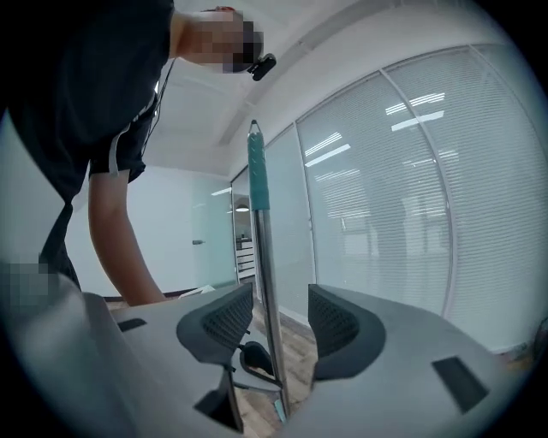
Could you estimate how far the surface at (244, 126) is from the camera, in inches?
The depth is 88.7 in.
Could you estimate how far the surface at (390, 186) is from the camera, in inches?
The depth is 26.0 in.
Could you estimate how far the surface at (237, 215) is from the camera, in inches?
The depth is 102.6 in.
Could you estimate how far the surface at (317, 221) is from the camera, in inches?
The depth is 42.8 in.
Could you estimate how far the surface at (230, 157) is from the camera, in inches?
The depth is 107.7 in.
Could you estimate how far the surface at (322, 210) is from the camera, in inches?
The depth is 41.4 in.
